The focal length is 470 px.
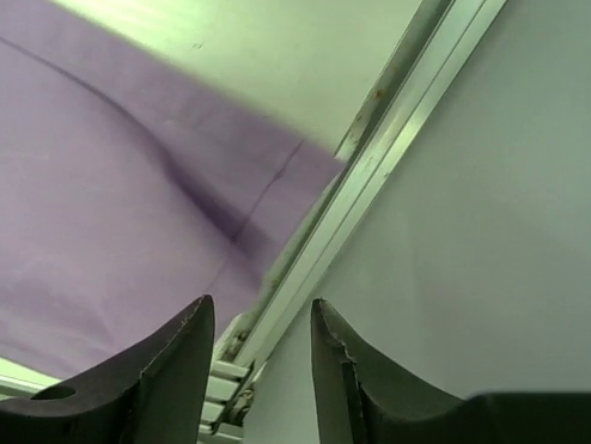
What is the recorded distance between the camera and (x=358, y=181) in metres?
0.197

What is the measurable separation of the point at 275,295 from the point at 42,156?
0.123m

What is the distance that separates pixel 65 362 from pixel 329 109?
0.670 feet

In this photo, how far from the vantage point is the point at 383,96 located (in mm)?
172

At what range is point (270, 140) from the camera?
0.576 feet

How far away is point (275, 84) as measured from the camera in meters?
0.164

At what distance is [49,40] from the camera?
15.0cm

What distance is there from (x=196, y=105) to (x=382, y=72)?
2.56 inches

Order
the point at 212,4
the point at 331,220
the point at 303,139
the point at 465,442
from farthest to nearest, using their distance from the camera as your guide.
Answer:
the point at 331,220, the point at 303,139, the point at 212,4, the point at 465,442

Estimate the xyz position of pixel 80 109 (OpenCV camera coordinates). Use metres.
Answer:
(-0.076, -0.040, 0.165)

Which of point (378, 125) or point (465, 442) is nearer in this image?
point (465, 442)

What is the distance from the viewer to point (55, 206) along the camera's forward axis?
19.2cm

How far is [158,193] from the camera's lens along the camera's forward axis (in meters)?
0.189

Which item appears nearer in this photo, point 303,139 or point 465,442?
point 465,442

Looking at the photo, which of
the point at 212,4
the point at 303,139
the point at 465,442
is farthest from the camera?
the point at 303,139

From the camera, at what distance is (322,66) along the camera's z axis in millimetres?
161

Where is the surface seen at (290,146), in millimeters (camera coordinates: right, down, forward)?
(-2, -28, 178)

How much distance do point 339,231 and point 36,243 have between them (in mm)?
137

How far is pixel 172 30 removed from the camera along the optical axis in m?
0.153

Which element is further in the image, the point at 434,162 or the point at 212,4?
the point at 434,162

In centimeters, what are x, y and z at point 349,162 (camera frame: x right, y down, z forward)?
(2.2, -2.4, 19.6)

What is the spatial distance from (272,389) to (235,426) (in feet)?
0.196

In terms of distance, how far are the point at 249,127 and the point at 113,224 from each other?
0.249 feet
